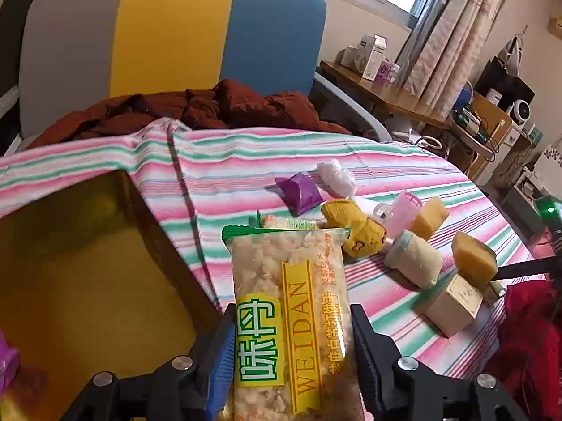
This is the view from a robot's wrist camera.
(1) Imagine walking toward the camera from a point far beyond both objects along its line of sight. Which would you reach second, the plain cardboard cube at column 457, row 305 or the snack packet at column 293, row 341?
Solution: the snack packet
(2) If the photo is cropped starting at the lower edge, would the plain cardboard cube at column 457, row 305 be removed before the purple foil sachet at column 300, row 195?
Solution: yes
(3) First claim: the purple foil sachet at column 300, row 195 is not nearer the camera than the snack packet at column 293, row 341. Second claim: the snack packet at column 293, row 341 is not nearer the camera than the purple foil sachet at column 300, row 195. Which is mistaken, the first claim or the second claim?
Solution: the second claim
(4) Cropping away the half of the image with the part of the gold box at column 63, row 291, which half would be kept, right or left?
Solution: right
